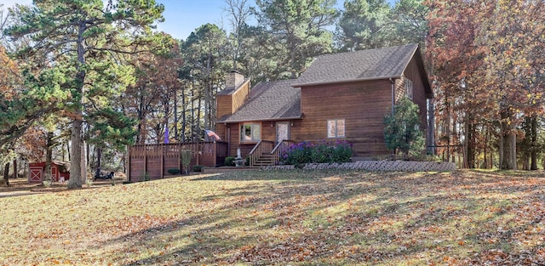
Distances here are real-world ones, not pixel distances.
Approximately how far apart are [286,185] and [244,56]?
25524mm

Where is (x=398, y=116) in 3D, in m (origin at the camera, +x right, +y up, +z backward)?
(6.10, 0.78, -19.50)

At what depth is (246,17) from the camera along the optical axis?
3853 centimetres

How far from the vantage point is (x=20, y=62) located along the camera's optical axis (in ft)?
84.3

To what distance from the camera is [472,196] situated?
10680 mm

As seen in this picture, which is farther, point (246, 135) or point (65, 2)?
point (246, 135)

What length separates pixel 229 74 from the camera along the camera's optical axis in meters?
28.3

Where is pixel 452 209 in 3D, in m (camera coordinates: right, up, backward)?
(4.11, -1.75, -9.23)

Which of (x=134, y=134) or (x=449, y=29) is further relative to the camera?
(x=449, y=29)

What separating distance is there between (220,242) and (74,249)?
3.39m

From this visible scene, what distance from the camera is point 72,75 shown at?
66.4 ft

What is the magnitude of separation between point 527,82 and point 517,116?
15971 millimetres

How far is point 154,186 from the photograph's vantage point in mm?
17281

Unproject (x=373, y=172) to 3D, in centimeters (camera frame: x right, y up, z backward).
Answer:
(445, -176, -1783)

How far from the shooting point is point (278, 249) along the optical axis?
759 centimetres

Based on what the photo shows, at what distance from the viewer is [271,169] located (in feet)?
67.8

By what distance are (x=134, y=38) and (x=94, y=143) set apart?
6372 mm

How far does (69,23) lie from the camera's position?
2080 centimetres

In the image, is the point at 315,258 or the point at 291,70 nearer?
the point at 315,258

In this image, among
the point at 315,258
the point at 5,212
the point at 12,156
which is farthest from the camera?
the point at 12,156

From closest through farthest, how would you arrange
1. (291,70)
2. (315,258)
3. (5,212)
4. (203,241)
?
1. (315,258)
2. (203,241)
3. (5,212)
4. (291,70)

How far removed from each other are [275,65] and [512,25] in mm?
27522

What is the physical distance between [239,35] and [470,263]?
3456cm
